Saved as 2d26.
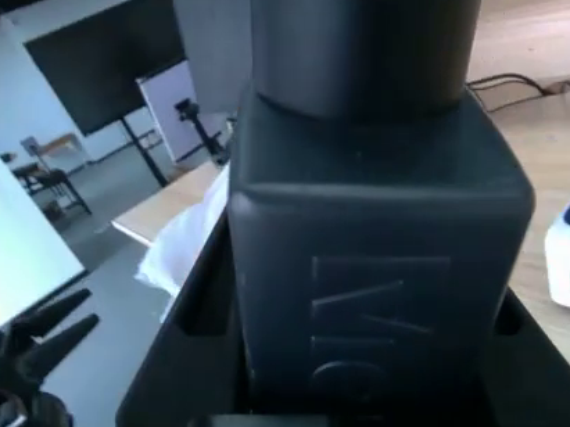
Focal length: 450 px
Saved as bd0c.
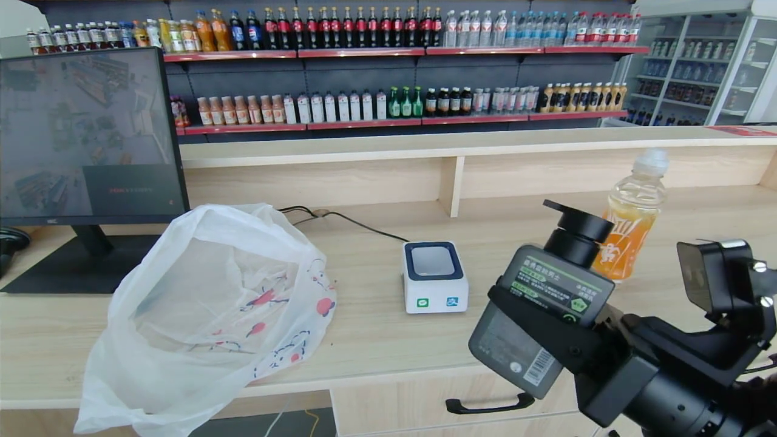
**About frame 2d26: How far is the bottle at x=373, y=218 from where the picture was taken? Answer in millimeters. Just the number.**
53

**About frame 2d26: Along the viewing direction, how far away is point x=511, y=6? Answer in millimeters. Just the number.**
606

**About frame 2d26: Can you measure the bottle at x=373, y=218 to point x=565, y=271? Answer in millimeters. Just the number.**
279

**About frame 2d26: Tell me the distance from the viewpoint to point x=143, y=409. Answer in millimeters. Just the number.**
67

